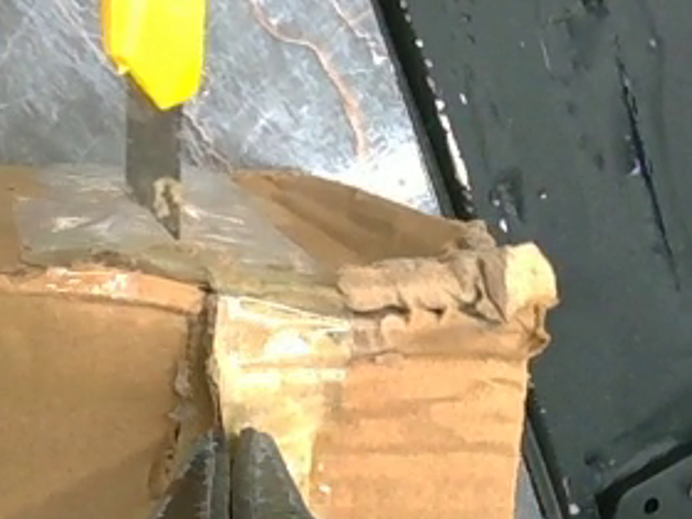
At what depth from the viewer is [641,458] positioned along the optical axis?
348mm

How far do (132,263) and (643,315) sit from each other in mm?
234

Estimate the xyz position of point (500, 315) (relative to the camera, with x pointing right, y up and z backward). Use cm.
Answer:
(2.3, -0.9, -15.3)

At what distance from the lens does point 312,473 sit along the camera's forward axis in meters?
0.154

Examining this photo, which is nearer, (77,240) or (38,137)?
(77,240)

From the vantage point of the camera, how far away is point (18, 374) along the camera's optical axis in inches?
5.51

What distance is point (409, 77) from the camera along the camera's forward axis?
0.303m

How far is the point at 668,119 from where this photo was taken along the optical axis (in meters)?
0.326

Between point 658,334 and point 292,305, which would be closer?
point 292,305

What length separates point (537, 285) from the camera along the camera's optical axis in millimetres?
153

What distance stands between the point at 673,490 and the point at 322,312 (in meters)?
0.241

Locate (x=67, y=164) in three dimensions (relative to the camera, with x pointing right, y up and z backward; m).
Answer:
(-0.076, 0.026, -0.262)

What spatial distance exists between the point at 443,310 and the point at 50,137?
5.92 inches

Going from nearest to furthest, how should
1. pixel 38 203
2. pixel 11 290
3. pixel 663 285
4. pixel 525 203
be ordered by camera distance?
pixel 11 290 → pixel 38 203 → pixel 525 203 → pixel 663 285

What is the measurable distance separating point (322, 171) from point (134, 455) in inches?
6.14

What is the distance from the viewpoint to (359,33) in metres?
0.288

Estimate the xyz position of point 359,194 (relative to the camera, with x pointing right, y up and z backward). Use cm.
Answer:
(0.3, 1.6, -24.8)

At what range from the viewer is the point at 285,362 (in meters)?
0.148

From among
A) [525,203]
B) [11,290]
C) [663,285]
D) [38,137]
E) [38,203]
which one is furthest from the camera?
[663,285]

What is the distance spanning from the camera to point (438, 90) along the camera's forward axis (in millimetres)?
299

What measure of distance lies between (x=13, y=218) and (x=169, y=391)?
0.168 ft

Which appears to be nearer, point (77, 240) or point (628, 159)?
point (77, 240)

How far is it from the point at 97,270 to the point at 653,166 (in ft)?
0.760
